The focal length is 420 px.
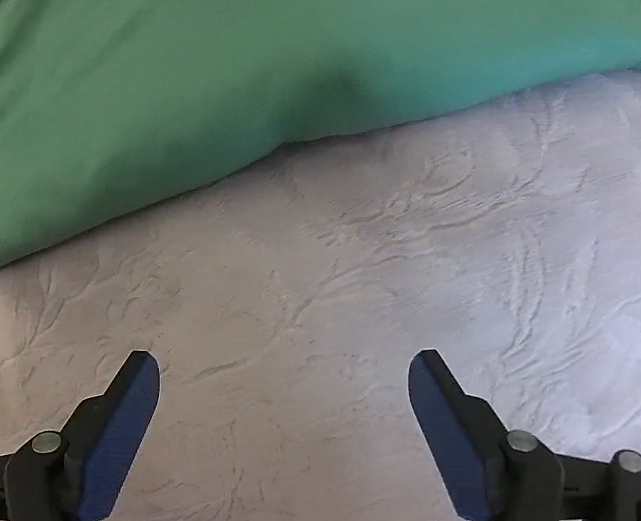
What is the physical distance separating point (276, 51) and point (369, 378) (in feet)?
0.446

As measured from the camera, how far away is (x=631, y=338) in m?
0.135

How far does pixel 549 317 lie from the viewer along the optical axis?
14.6 cm

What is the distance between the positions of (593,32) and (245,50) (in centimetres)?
16.1

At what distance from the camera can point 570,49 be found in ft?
0.479

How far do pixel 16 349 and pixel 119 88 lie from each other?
0.178 m

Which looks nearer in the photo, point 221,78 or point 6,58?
point 221,78

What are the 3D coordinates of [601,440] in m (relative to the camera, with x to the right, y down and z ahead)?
(0.121, 0.076, 0.137)

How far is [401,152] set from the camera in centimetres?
17.2

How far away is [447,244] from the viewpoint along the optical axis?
0.528ft

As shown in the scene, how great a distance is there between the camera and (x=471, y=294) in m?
0.155

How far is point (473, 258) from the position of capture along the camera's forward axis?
157 millimetres

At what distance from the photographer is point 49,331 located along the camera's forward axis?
0.211m

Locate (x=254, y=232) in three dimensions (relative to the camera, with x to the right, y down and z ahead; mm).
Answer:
(-29, -12, 185)

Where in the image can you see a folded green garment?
(293,11)

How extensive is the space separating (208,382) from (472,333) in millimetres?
117
